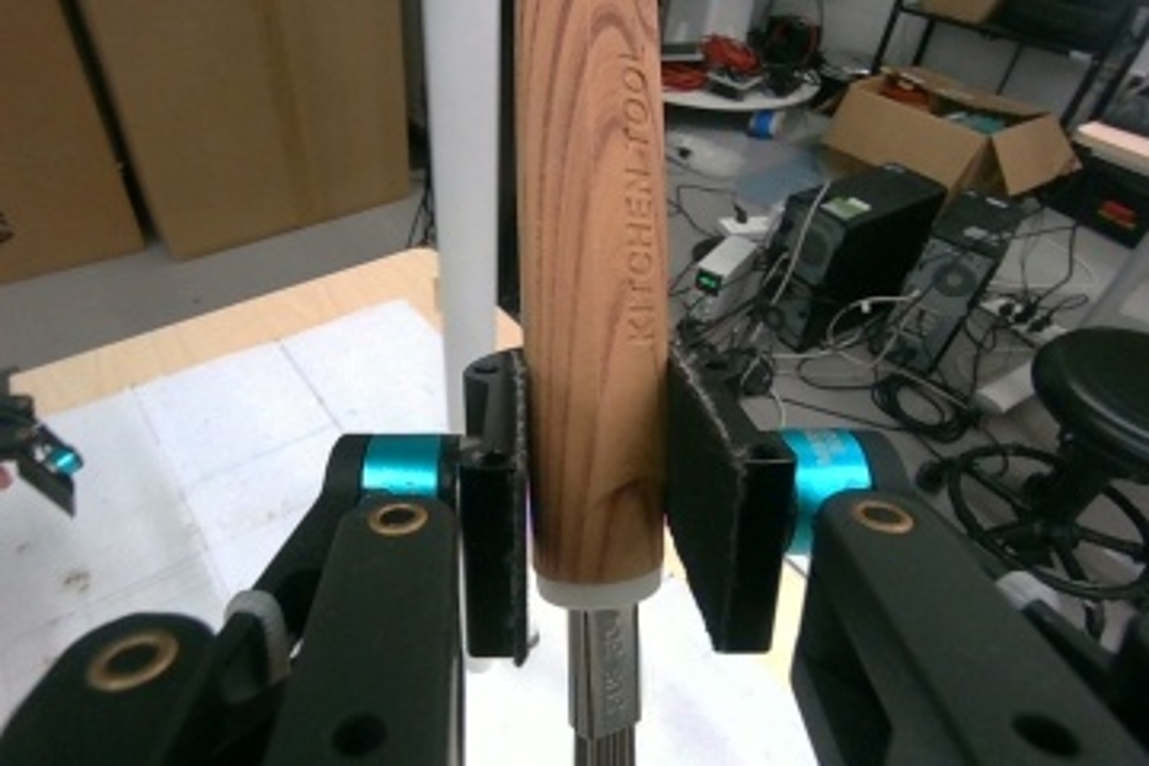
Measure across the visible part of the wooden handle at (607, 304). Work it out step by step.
Actual size ~ 2.1 cm
Opposite edges: (521, 307), (664, 303)
Size in the image = sqrt((664 - 521)**2 + (307 - 303)**2) = 143 px
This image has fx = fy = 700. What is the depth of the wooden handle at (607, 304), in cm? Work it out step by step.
Depth = focal length * actual size / size in the image = 700 * 2.1 / 143 = 10.3 cm
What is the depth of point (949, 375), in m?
1.668
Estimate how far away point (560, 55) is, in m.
0.096
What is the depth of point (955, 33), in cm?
266.1
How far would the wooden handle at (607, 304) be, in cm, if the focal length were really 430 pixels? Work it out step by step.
Depth = focal length * actual size / size in the image = 430 * 2.1 / 143 = 6.3 cm
